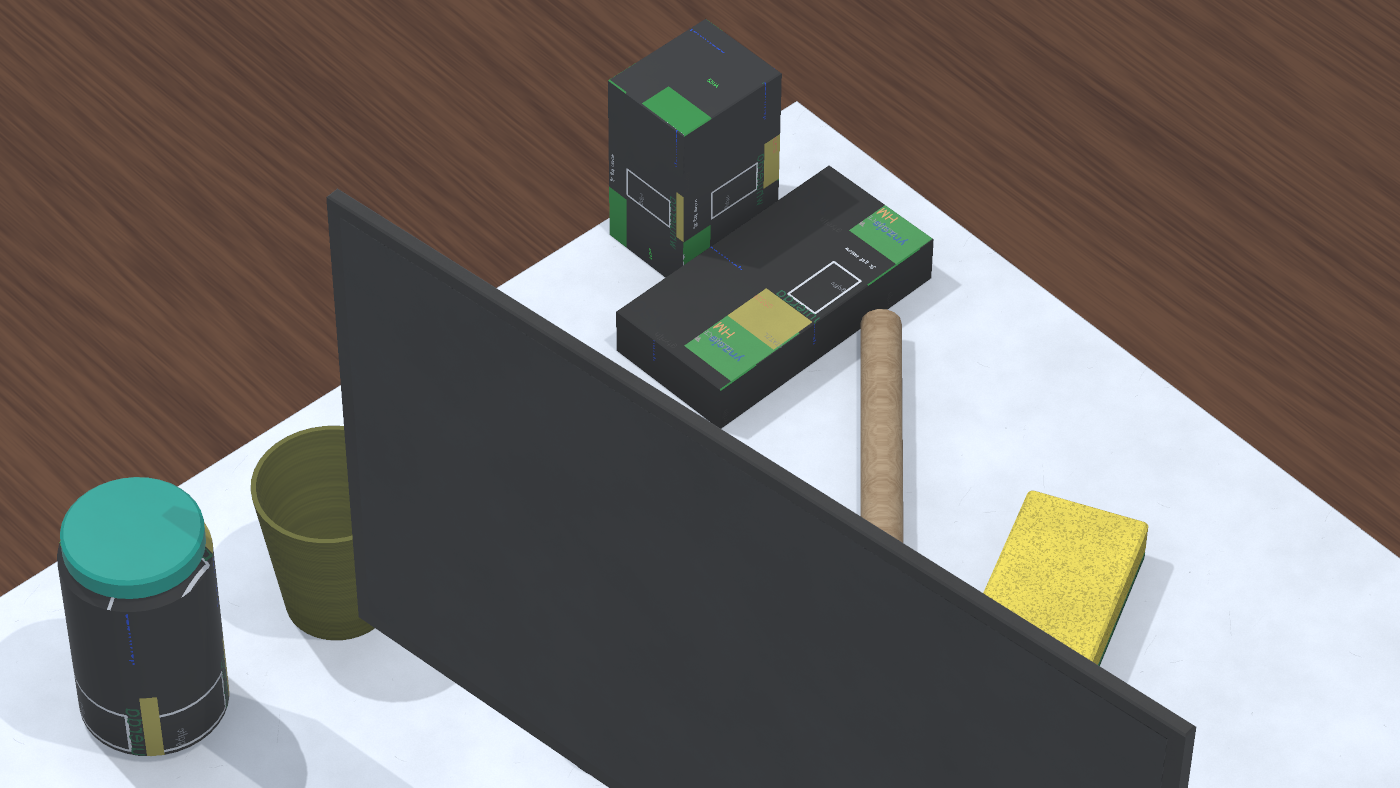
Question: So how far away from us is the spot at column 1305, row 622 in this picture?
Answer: About 8.4 feet.

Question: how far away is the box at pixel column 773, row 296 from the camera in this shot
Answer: About 8.8 feet.

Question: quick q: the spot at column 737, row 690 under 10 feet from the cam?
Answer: Yes.

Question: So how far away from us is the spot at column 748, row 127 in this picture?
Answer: About 8.8 feet.

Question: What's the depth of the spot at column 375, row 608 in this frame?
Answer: About 7.8 feet.

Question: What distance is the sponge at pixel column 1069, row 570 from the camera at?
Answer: About 8.3 feet.

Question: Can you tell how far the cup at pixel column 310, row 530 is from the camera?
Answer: About 8.4 feet.

